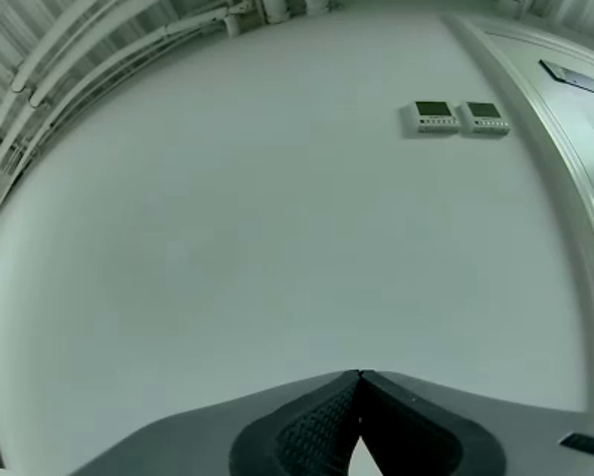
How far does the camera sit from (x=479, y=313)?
225 millimetres

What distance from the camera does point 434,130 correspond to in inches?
14.08

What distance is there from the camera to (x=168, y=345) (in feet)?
1.174

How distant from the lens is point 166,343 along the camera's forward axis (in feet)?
1.181

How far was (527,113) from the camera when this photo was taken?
1.013 feet

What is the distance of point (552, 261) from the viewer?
208 mm

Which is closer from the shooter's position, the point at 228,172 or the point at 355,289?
the point at 355,289

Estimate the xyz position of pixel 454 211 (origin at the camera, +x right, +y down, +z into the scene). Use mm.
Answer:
(236, -46, 291)

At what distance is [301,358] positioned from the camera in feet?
0.923

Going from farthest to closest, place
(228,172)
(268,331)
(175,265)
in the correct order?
(228,172)
(175,265)
(268,331)

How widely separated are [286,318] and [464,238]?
28.6 cm

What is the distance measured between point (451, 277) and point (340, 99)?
431 millimetres

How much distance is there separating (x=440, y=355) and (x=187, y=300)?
399 mm

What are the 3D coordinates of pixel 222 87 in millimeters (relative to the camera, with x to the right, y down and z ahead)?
(-238, -442, 631)

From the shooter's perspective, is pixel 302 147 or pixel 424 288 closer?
pixel 424 288

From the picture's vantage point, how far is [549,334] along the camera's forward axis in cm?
17.4

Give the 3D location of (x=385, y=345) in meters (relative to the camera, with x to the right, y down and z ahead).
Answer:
(0.108, 0.138, 0.254)

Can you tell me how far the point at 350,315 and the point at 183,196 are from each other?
410 millimetres

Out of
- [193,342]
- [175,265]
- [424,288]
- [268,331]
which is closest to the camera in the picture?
[424,288]

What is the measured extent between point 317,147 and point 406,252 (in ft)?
0.832

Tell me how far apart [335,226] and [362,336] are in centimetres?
16.4

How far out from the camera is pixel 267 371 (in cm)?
28.9
